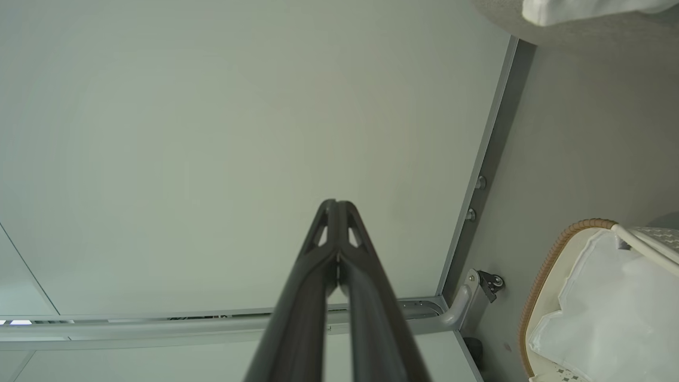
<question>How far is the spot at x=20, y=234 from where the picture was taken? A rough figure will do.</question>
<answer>Around 0.66 m.</answer>
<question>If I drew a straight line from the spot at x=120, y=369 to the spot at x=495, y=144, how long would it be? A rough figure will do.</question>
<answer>Around 1.09 m.</answer>
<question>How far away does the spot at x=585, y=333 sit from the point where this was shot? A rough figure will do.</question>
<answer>Around 0.44 m.</answer>
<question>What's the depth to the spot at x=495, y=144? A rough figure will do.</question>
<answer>Around 0.75 m.</answer>
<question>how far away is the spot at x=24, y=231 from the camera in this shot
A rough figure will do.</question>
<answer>Around 0.65 m.</answer>
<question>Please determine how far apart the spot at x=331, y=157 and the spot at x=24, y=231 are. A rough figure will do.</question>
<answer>Around 0.77 m.</answer>
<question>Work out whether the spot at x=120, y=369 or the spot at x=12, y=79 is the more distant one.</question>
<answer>The spot at x=120, y=369.</answer>
